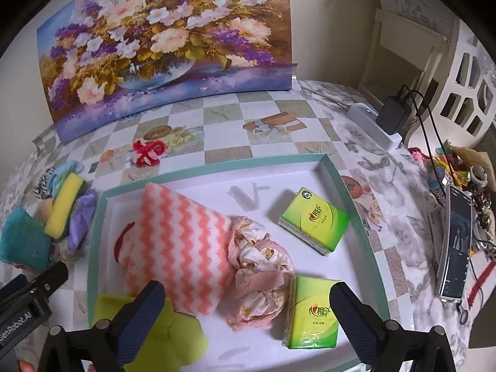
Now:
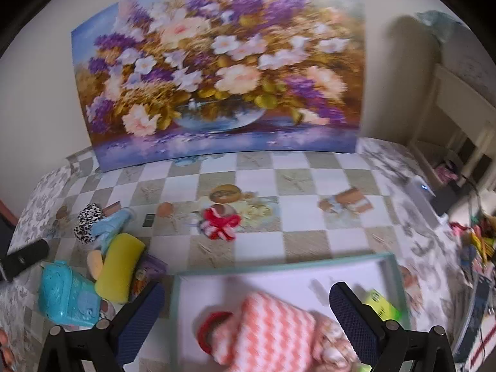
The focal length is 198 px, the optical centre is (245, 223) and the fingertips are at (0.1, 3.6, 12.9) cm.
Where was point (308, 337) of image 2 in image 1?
[220, 236]
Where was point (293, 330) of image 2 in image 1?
[197, 224]
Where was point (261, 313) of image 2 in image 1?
[156, 199]
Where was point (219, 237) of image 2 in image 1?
[145, 163]
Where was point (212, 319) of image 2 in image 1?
[127, 229]
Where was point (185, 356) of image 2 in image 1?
[108, 277]
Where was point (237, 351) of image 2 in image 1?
[132, 243]
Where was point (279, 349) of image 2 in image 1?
[180, 244]
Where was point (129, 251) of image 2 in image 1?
[70, 185]
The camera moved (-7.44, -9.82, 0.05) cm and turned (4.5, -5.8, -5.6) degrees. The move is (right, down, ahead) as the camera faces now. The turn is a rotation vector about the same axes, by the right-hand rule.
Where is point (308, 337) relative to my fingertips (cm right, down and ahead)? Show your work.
In image 1: (220, 236)
Lens distortion: too large to triangulate
Depth: about 18.0 cm
Right of the camera: about 6.7 cm
Down from the camera: about 12.2 cm
From the fingertips = (right, down, depth) - fingertips = (6.7, 12.2, 18.0) - (0.1, 3.6, 12.9) = (6.6, 8.6, 5.1) cm
Is that point where the fingertips would close? no
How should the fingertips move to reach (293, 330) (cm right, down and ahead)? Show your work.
In image 1: (197, 224)
Lens distortion: too large to triangulate
Depth: about 17.5 cm
Right of the camera: about 4.9 cm
Down from the camera: about 10.8 cm
From the fingertips = (right, down, depth) - fingertips = (4.9, 10.8, 17.5) - (0.1, 3.6, 12.9) = (4.8, 7.2, 4.6) cm
Is that point where the fingertips would close? no
